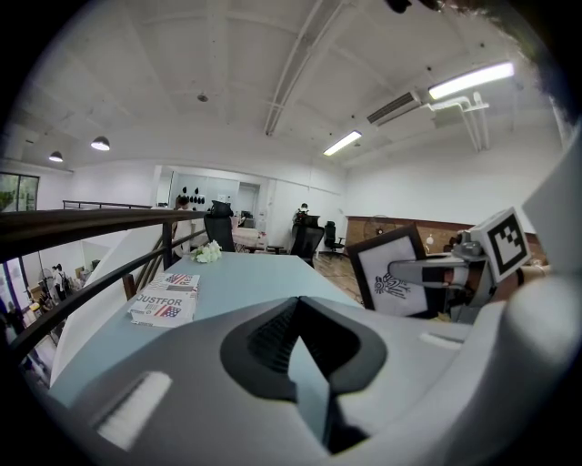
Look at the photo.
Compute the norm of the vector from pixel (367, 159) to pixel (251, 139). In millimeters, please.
It comes to 3317 mm.
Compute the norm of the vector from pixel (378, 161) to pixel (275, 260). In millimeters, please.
It comes to 3969 mm.
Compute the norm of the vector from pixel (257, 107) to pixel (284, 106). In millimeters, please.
It comes to 722 mm.
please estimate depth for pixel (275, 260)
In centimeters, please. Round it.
The camera is 90 cm from pixel (275, 260).
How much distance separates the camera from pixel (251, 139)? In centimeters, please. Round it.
316 cm, roughly.
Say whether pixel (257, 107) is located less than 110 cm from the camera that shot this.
no
